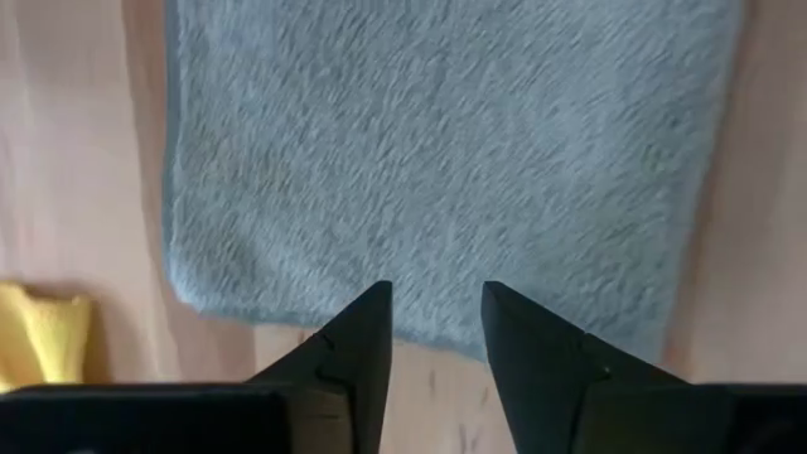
how much do i slide the jaws over and up or down so they're lined up on the cloth at (43,323)
[metres] No need to be exact. Return JSON. Positive means right and up.
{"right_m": -0.15, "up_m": -0.03}
How far vertically does the grey towel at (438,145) sit from the gripper's forward line, in the gripper's own frame? [metres] No need to be exact. Return JSON. Count up as positive.
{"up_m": 0.04}
how much further forward from the fingertips to the cloth at (43,323)
[metres] No need to be exact. Return JSON.
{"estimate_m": 0.04}
